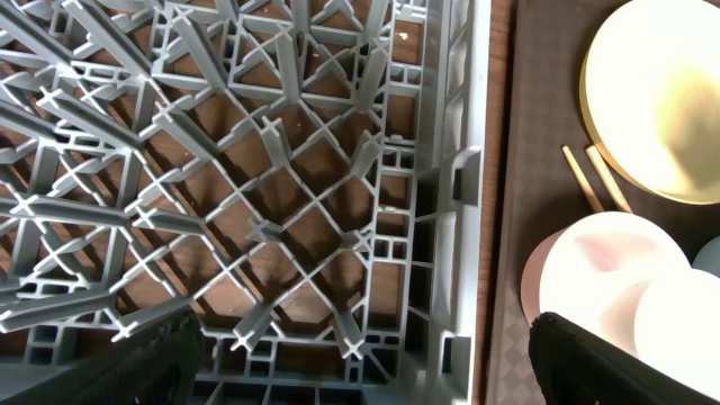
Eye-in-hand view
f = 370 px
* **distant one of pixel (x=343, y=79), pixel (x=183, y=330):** pixel (x=343, y=79)
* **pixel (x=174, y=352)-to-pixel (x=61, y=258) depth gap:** 14.5cm
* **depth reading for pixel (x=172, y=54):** 26.0cm
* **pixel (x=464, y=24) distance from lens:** 22.4cm
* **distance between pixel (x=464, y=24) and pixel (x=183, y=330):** 22.3cm
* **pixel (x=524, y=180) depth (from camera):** 29.6cm
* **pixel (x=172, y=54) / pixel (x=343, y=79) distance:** 12.3cm
